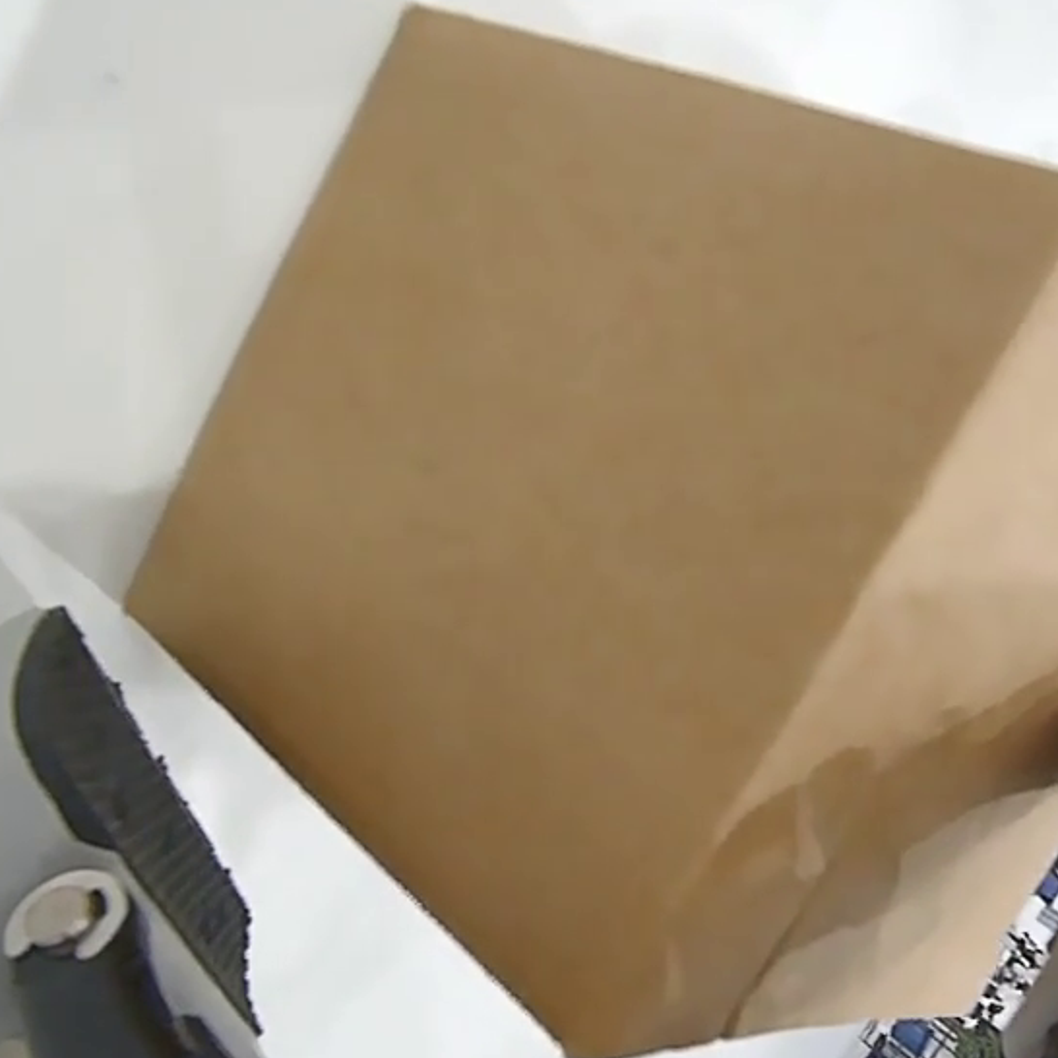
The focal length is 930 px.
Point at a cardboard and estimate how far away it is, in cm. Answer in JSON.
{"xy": [681, 510], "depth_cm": 8.0}
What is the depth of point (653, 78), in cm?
8.6
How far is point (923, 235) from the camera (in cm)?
7.4
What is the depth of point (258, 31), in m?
0.09
